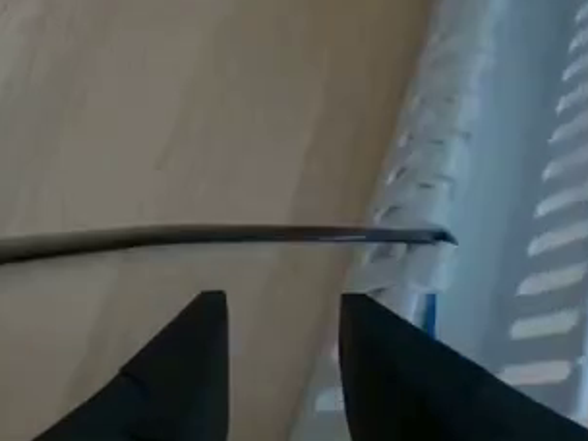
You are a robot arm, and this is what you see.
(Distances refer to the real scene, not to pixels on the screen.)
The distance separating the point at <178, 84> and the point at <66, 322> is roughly 0.080 m.
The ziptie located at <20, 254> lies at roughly 0.152 m from the camera.
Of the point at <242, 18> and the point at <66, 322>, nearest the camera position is the point at <66, 322>.
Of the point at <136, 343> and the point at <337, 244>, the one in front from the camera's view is the point at <136, 343>.
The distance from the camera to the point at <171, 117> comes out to 0.188 m.
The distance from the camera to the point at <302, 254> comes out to 0.205 m.
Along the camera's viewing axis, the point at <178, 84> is 0.191 m out.
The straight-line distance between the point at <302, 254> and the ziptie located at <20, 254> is 0.089 m.
